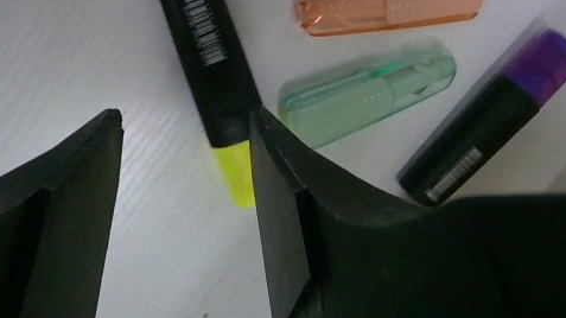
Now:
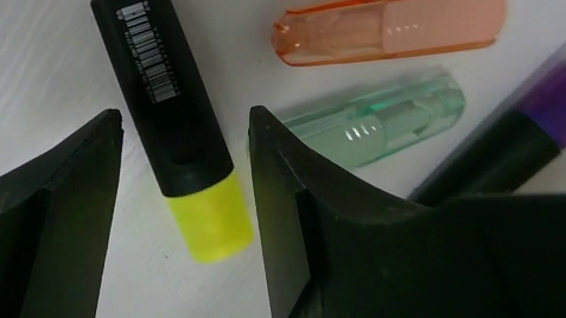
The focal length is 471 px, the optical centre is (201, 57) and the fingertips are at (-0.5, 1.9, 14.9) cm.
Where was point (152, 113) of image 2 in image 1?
[204, 74]
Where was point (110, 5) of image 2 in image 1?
out of view
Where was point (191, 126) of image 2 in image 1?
[235, 85]
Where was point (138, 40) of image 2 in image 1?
[194, 13]
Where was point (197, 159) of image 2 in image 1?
[240, 113]
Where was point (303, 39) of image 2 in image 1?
[323, 14]
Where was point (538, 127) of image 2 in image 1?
[520, 89]
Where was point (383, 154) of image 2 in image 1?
[392, 112]
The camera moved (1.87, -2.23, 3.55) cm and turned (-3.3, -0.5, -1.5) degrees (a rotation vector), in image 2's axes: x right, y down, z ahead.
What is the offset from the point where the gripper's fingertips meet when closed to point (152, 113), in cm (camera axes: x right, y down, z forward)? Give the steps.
Same point in image 1: (204, 74)
Lens distortion: small
Without the rotation = (204, 74) rotated by (3.3, 0.5, 1.5) degrees = (208, 47)
Disparity in y = 47 - 113 = -66 px
Pixels from centre = 47 - 57 = -10 px
Depth = (focal length * move down - pixels from centre * move ahead) / disparity = (471 * (-2.23) - (-10) * 3.55) / (-66) = (-1050.33 - (-35.5)) / (-66) = -1014.83 / (-66) = 15.4 cm
Right of the camera = (x - centre x) * depth / focal length = (152 - 201) * 15.4 / 471 = -1.6 cm
Down from the camera = (y - centre y) * depth / focal length = (113 - 57) * 15.4 / 471 = 1.8 cm
From the fingertips = (right, down, depth) - fingertips = (-1.6, 1.8, 15.4) - (-0.5, 1.9, 14.9) = (-1.1, -0.1, 0.5) cm
If I closed now, would that point be between the fingertips? yes
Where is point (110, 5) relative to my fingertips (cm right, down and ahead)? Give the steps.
Same point in image 1: out of view, so can't triangulate
Depth by eye ≈ 14.2 cm
Right of the camera = (x - centre x) * depth / focal length = (110 - 201) * 14.2 / 471 = -2.7 cm
Down from the camera = (y - centre y) * depth / focal length = (5 - 57) * 14.2 / 471 = -1.6 cm
From the fingertips = (right, down, depth) - fingertips = (-2.7, -1.6, 14.2) - (-0.5, 1.9, 14.9) = (-2.2, -3.5, -0.7) cm
If I closed now, would that point be between the fingertips? no
